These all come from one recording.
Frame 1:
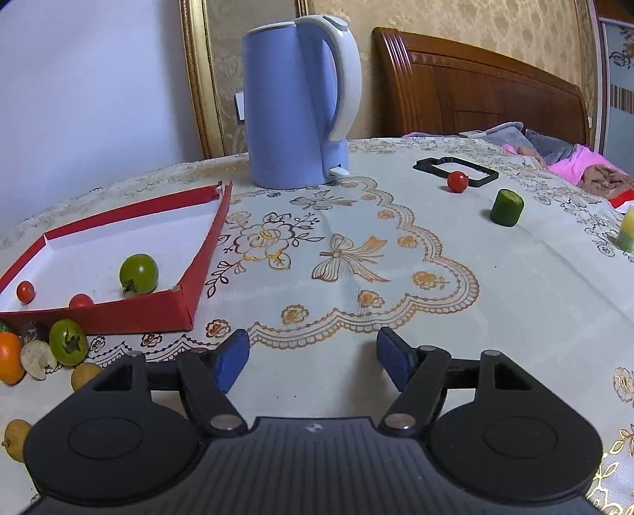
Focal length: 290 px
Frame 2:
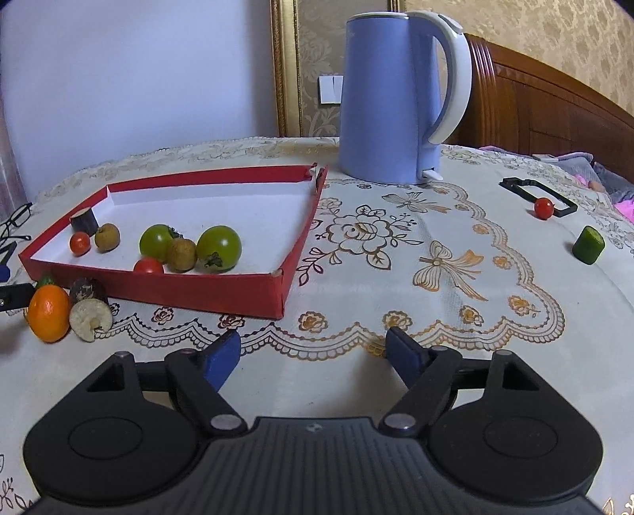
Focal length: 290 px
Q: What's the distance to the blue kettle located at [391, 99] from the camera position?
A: 0.305 m
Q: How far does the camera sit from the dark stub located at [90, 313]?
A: 0.155 m
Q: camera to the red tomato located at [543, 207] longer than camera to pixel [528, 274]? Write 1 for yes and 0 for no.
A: 1
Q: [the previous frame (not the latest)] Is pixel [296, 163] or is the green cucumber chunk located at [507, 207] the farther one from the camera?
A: Pixel [296, 163]
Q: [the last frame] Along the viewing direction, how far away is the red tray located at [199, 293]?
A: 0.175 m
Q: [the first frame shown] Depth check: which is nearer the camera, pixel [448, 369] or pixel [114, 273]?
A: Pixel [448, 369]
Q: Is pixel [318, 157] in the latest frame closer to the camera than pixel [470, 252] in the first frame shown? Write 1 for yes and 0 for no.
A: 0
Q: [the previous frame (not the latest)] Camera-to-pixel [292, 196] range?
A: 0.367 m
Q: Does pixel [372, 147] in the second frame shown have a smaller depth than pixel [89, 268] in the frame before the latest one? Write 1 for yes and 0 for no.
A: 0
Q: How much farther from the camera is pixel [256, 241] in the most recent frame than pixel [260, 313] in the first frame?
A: 0.058 m
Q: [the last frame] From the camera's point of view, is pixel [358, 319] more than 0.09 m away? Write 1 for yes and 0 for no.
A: 1
